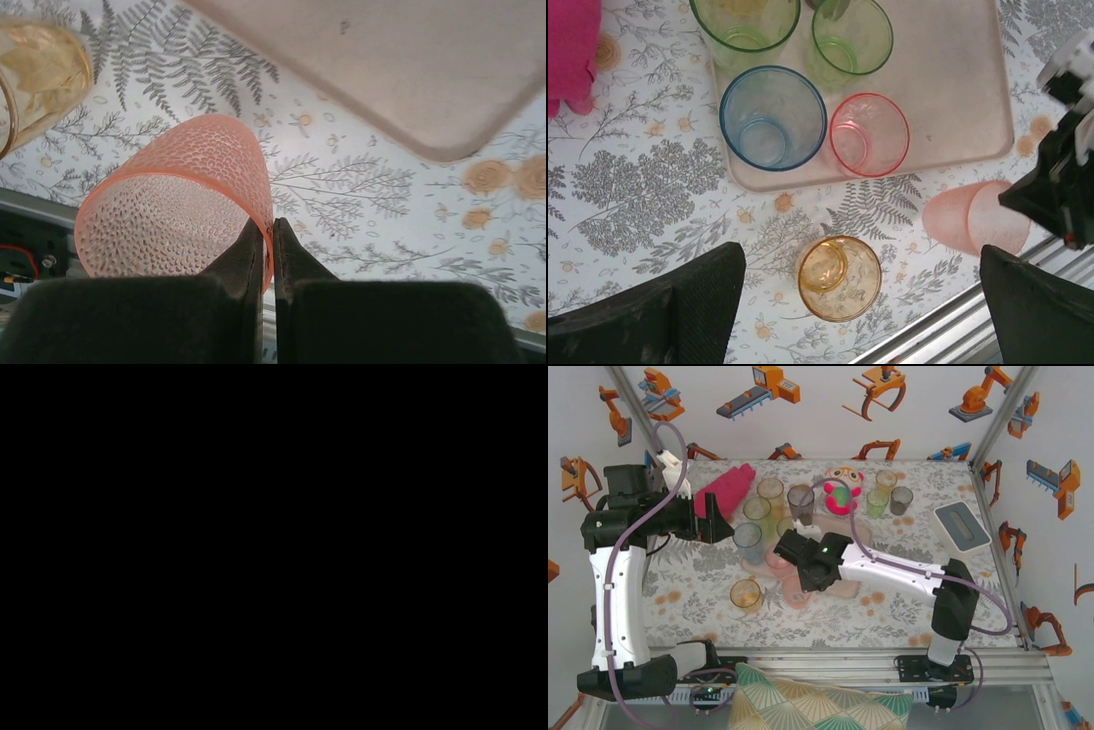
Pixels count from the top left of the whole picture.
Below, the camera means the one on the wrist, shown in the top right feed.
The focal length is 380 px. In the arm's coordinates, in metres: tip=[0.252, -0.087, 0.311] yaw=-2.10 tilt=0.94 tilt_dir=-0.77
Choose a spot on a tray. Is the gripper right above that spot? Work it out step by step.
Tray: at (959, 76)
Spot straight below the gripper: (782, 229)
Offset right in the image ≈ 0.232 m
Offset up in the image ≈ 0.203 m
Image right, in the arm's axes = (cos(yaw), sin(yaw)) = (cos(-2.10), sin(-2.10)) = (-0.505, -0.863)
Image up, in the arm's axes = (-sin(yaw), cos(yaw)) = (0.863, -0.505)
Move = offset right · image right + offset up · image up = 0.232 · (-0.505, -0.863) + 0.203 · (0.863, -0.505) = (0.058, -0.303) m
Goal = tip + move = (0.252, -0.087) + (0.058, -0.303) = (0.310, -0.390) m
Distance to move = √(0.058² + (-0.303)²) = 0.309 m
Lined up (within 0.02 m)? 0.309 ≥ 0.02, so no
